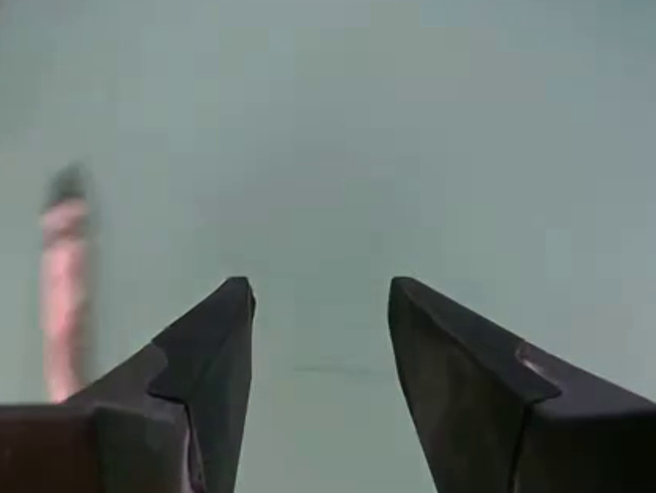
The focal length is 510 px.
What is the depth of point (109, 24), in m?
0.168
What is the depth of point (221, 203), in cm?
17.0
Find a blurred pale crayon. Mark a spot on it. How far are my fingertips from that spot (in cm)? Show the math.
Where the fingertips would meet: at (321, 303), depth ≈ 11.0 cm
Blurred pale crayon: at (62, 281), depth ≈ 17.0 cm
Forward = object depth - fingertip depth = 17.0 - 11.0 = 6.0 cm
Right of the fingertips ≈ -8.1 cm
Down from the fingertips ≈ 0.3 cm
Straight-line distance = √(forward² + right² + down²) = √(6.0² + (-8.1)² + 0.3²) = 10.1 cm
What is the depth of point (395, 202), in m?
0.169
